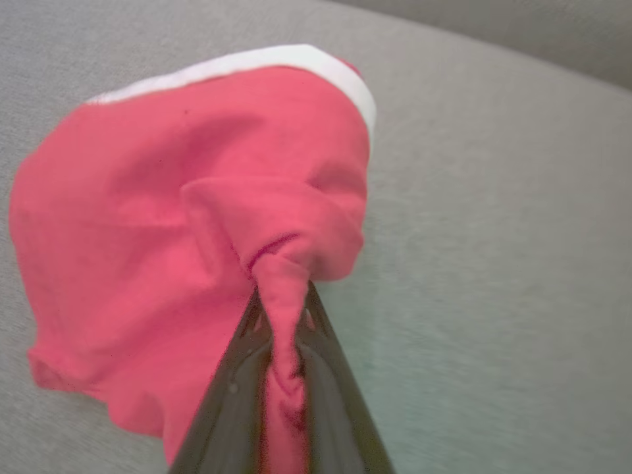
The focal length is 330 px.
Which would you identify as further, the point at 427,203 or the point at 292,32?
the point at 292,32

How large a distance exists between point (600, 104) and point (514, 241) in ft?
0.469

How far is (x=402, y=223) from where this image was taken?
0.635 ft

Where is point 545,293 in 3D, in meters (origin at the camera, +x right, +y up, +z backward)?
(0.126, -0.031, -0.189)

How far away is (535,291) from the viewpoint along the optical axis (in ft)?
0.618

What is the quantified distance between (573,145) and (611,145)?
3.0 cm

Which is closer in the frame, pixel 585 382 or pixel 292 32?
pixel 585 382

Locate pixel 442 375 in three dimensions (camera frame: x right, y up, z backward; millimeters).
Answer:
(64, -70, -166)

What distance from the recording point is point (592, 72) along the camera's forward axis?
37.0cm

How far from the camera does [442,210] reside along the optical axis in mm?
200

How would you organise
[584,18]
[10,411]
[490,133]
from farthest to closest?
1. [584,18]
2. [490,133]
3. [10,411]

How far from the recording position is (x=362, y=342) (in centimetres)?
16.7

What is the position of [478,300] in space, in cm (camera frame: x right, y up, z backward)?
(8.7, -3.5, -18.2)

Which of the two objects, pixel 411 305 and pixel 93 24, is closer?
pixel 411 305

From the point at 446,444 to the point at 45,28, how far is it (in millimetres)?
387

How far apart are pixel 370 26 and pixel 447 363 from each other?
0.241m

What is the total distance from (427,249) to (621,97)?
8.07 inches

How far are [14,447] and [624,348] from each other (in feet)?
1.078

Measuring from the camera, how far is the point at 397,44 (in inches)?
10.01

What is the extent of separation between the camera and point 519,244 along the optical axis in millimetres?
198

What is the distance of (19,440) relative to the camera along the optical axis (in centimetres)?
13.8

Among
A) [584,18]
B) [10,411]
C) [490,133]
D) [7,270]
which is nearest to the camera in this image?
[10,411]

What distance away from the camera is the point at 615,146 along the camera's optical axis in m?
0.240
